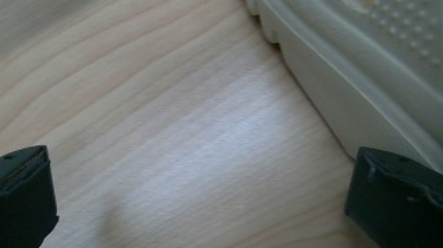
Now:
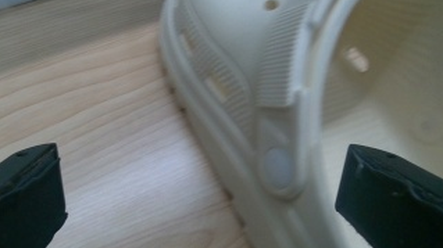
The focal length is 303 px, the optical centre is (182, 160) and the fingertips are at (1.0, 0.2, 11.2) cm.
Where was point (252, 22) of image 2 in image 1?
out of view
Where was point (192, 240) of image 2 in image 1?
[325, 247]
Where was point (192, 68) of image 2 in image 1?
out of view
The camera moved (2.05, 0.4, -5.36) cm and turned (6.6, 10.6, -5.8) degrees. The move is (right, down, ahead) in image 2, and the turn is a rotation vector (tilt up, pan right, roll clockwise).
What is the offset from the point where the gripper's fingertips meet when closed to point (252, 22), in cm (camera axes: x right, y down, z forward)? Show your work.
In image 1: out of view, so can't triangulate
Depth ~ 13.0 cm
Right of the camera = (x - centre x) * depth / focal length = (252 - 182) * 13.0 / 303 = 3.0 cm
Down from the camera = (y - centre y) * depth / focal length = (22 - 160) * 13.0 / 303 = -5.9 cm
From the fingertips = (right, down, depth) - fingertips = (3.0, -5.9, 13.0) - (1.0, 0.2, 11.2) = (2.0, -6.1, 1.8) cm
Would closing now pinch that exact spot? no
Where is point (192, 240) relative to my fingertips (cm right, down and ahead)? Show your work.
In image 1: (325, 247)
Lens distortion: small
Corrected for the turn = (325, 247) rotated by (-6.6, -10.6, 5.8) degrees = (255, 290)
Shift in x = 255 - 192 = 63 px
Pixels from centre = 255 - 182 = 73 px
Depth = (focal length * move right - pixels from centre * move ahead) / shift = (303 * 2.05 - 73 * (-5.36)) / 63 = (621.15 - (-391.28)) / 63 = 1012.43 / 63 = 16.1 cm
Right of the camera = (x - centre x) * depth / focal length = (192 - 182) * 16.1 / 303 = 0.5 cm
Down from the camera = (y - centre y) * depth / focal length = (240 - 160) * 16.1 / 303 = 4.3 cm
From the fingertips = (right, down, depth) - fingertips = (0.5, 4.3, 16.1) - (1.0, 0.2, 11.2) = (-0.5, 4.1, 4.9) cm
Would closing now pinch that exact spot? no
